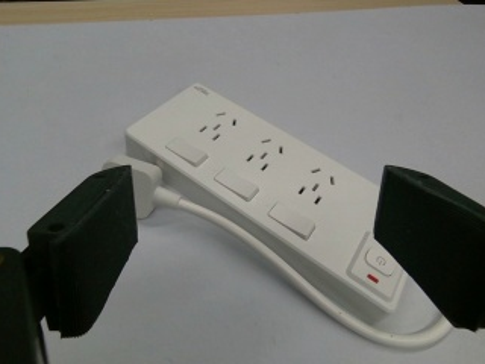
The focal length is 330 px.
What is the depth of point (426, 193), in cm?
8.4
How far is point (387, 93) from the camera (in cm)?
36.0
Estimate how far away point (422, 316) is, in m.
0.21
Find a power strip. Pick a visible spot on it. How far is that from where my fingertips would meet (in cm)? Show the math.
Where the fingertips would meet: pixel (264, 188), depth ≈ 11.2 cm
Power strip: pixel (235, 164), depth ≈ 23.6 cm
Forward = object depth − fingertip depth = 23.6 − 11.2 = 12.4 cm
Right of the fingertips ≈ -0.9 cm
Down from the fingertips ≈ -1.5 cm
Straight-line distance = √(forward² + right² + down²) = √(12.4² + (-0.9)² + (-1.5)²) = 12.5 cm
